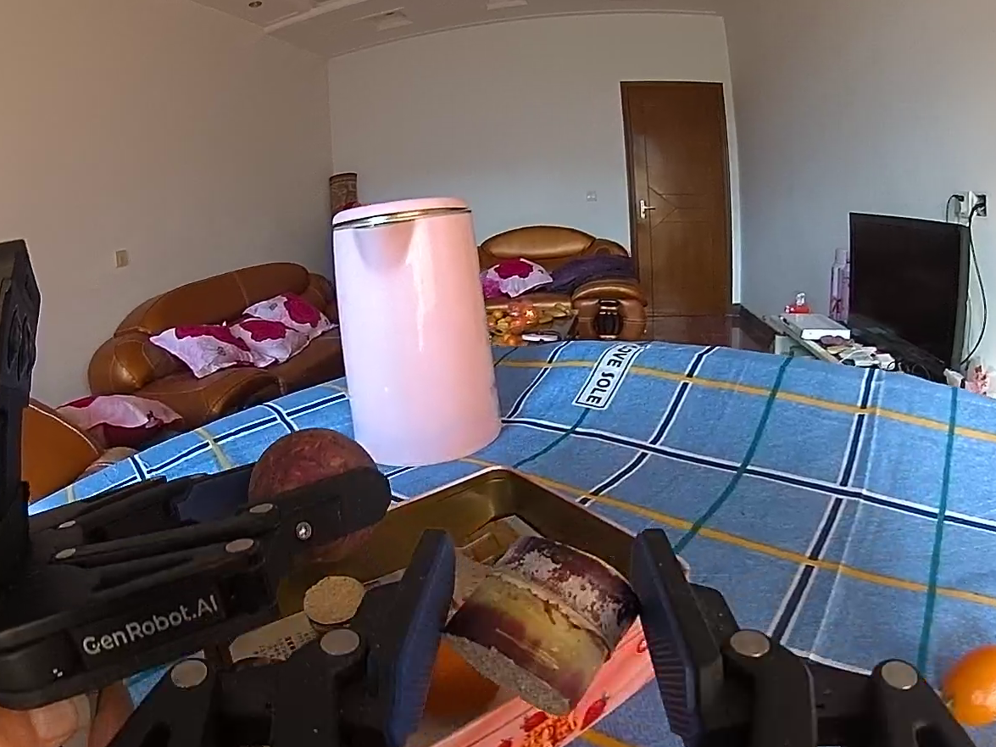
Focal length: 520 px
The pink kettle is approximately 12.4 centimetres in width.
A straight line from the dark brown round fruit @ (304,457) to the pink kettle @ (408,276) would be 25.1 centimetres long.
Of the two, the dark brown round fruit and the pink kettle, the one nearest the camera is the dark brown round fruit.
